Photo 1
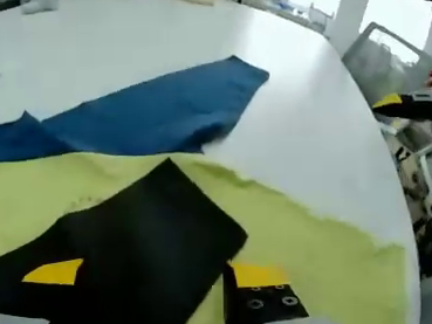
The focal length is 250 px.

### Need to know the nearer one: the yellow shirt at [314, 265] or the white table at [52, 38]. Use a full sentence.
Between the yellow shirt at [314, 265] and the white table at [52, 38], the one more in the foreground is the yellow shirt.

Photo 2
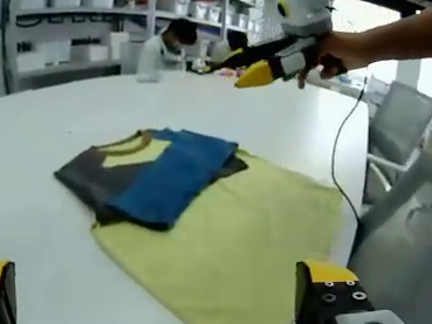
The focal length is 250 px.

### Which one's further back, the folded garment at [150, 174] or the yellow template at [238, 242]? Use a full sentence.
As for the folded garment at [150, 174] and the yellow template at [238, 242], the farther away is the folded garment.

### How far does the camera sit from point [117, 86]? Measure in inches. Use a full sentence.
The distance from the camera to point [117, 86] comes out to 38.5 inches.

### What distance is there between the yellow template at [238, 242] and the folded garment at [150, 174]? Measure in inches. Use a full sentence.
The estimated distance from the folded garment at [150, 174] to the yellow template at [238, 242] is 7.2 inches.

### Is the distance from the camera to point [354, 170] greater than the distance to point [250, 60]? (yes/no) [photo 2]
yes

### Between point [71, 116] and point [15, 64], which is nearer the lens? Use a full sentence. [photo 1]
Of point [15, 64] and point [71, 116], the one in front from the camera's view is point [71, 116].

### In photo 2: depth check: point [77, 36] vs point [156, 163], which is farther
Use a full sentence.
For point [77, 36] versus point [156, 163], the deeper object is point [77, 36].

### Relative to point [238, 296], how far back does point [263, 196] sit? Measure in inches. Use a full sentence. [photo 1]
Compared with point [238, 296], point [263, 196] is farther from the lens by 4.8 inches.

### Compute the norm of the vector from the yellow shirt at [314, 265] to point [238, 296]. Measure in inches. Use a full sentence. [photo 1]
The Euclidean distance from the yellow shirt at [314, 265] to point [238, 296] measures 4.4 inches.

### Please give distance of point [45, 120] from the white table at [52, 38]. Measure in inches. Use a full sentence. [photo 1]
The distance from point [45, 120] to the white table at [52, 38] is 11.5 inches.

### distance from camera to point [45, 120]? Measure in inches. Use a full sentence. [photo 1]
Seen from the camera, point [45, 120] lies at a depth of 7.7 inches.

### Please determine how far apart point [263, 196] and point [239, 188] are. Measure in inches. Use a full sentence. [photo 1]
As the crow flies, point [263, 196] to point [239, 188] is 0.9 inches.

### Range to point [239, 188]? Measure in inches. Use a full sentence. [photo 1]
Looking through the camera, point [239, 188] is about 8.1 inches away.

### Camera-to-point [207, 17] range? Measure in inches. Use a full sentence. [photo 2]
The camera sees point [207, 17] at a depth of 125.7 inches.

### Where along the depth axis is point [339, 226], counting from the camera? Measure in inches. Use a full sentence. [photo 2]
Point [339, 226] appears at a camera distance of 13.9 inches.

